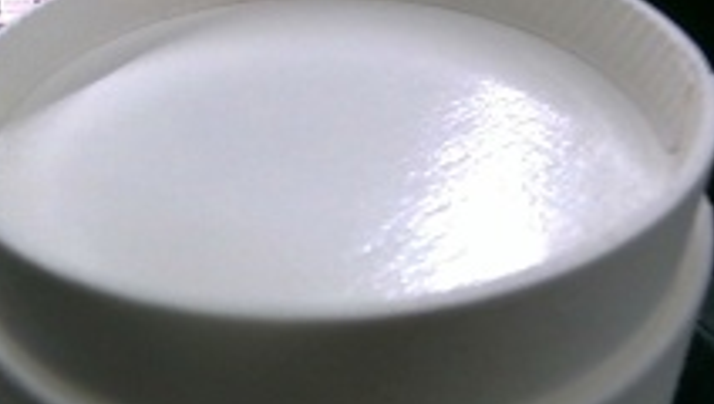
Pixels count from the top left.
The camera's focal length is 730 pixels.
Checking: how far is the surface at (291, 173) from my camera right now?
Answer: That's 73 mm.
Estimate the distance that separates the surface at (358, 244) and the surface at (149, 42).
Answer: My estimate is 45 mm.
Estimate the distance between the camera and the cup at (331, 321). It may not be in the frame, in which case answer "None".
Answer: Maybe 44 mm.
